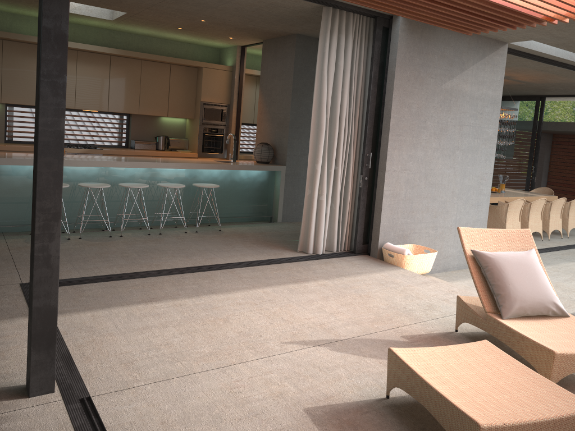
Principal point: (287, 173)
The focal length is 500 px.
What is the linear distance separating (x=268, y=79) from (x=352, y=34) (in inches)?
100

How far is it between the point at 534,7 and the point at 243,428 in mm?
4341

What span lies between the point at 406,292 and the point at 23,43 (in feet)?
21.9

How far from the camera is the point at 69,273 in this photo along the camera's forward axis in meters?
4.59

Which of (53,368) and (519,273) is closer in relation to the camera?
(53,368)

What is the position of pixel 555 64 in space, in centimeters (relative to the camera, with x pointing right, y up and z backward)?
(448, 183, -832)

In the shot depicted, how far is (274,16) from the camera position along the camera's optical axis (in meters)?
6.58

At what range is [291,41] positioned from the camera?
25.4 feet

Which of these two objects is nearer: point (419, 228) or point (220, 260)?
point (220, 260)

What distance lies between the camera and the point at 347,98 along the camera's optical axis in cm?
606

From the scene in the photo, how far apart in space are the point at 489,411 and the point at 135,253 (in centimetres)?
406

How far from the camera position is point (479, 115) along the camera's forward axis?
6906mm

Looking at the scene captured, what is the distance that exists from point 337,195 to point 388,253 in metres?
0.94

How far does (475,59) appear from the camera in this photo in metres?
6.72

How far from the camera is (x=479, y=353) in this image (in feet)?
9.58

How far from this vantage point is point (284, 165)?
309 inches

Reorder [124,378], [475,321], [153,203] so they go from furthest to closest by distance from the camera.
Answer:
[153,203] > [475,321] > [124,378]

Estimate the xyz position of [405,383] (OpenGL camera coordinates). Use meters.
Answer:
(0.64, -1.13, -2.68)

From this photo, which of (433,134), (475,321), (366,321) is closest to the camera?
(475,321)

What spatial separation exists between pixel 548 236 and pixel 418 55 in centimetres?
576

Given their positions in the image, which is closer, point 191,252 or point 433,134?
point 191,252

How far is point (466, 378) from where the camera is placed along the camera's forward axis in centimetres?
262

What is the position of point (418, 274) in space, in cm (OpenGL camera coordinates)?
(146, -113, -556)
